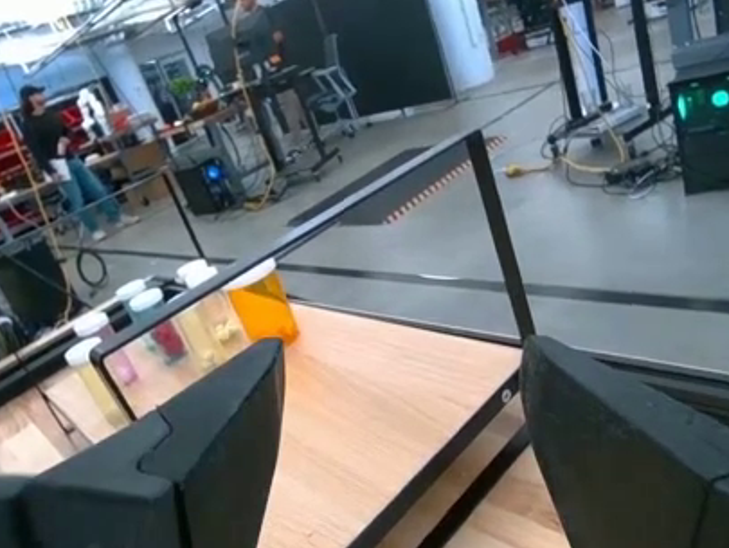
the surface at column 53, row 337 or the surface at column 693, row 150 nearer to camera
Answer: surface at column 53, row 337
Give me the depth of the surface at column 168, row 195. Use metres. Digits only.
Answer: 4.52
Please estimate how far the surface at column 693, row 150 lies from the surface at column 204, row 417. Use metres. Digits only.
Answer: 2.71
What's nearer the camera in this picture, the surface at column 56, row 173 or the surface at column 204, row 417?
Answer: surface at column 204, row 417
